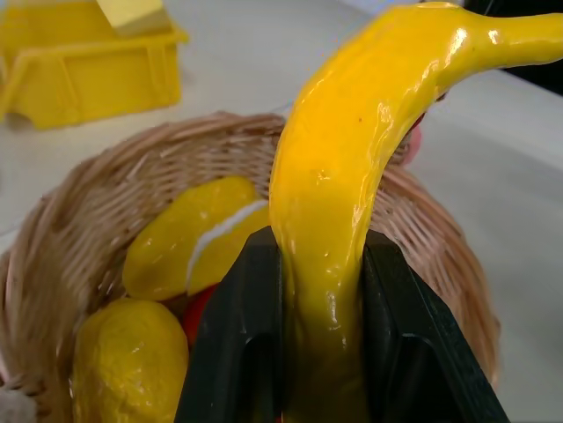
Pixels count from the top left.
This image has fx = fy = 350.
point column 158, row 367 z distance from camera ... 14 centimeters.
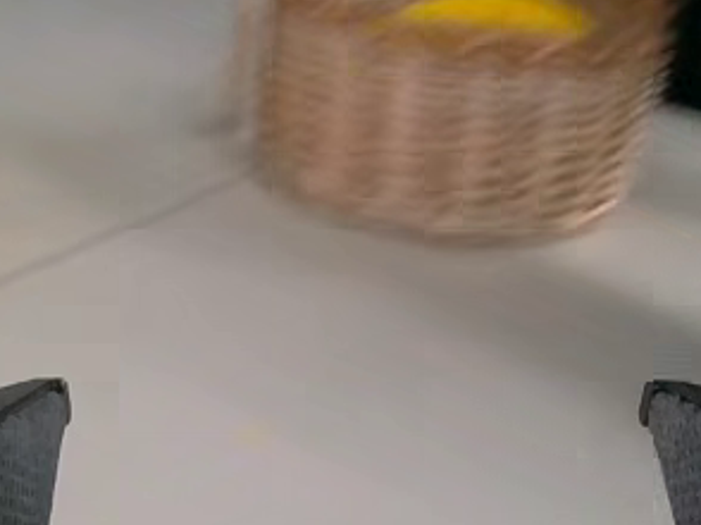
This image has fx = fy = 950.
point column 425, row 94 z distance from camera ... 41 centimeters.
